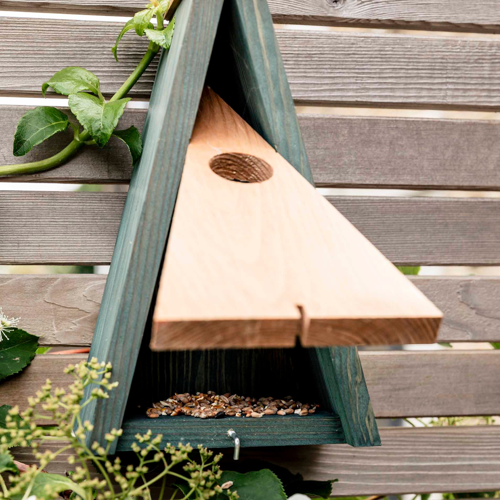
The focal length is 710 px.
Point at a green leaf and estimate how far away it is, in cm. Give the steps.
Position in the image: (97, 115)
Opposite edges: (69, 96), (115, 126)
Size in pixels = √((115 - 69)² + (126 - 96)²) = 55 px
True size ≈ 4.1 cm
Distance = focal length · true size / size in pixels = 710 · 4.1 / 55 = 52.9 cm
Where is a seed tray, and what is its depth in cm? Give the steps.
Position in the image: (243, 429)
Opposite edges: (123, 431), (341, 429)
Size in pixels = √((341 - 123)² + (431 - 429)²) = 218 px
True size ≈ 14.3 cm
Distance = focal length · true size / size in pixels = 710 · 14.3 / 218 = 46.6 cm
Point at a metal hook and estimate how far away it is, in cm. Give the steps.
Position in the image: (236, 443)
Opposite edges: (232, 429), (237, 459)
Size in pixels = √((237 - 232)² + (459 - 429)²) = 30 px
True size ≈ 2.0 cm
Distance = focal length · true size / size in pixels = 710 · 2.0 / 30 = 47.3 cm
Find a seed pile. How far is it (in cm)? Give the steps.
Position in the image: (227, 407)
Opposite edges: (147, 408), (318, 407)
Size in pixels = √((318 - 147)² + (408 - 407)²) = 171 px
True size ≈ 12.0 cm
Distance = focal length · true size / size in pixels = 710 · 12.0 / 171 = 49.8 cm
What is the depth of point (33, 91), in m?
0.582
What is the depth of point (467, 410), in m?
0.627
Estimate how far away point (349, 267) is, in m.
0.368
